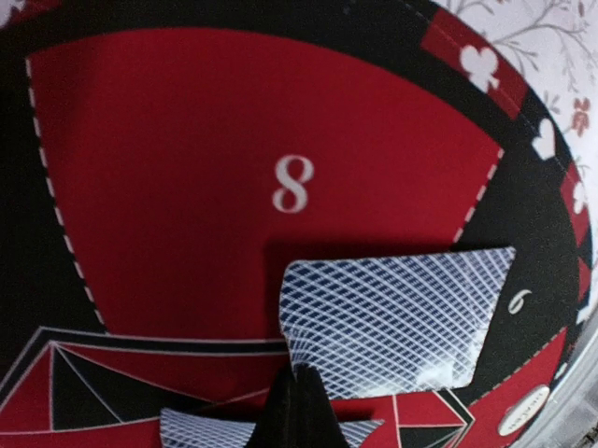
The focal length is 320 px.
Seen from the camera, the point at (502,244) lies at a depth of four inches.
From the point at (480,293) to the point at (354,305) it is two inches.
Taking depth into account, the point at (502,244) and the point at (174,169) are four inches apart.
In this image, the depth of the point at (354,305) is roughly three inches.
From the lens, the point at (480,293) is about four inches away.
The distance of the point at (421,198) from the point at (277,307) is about two inches.
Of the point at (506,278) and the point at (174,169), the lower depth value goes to the point at (174,169).
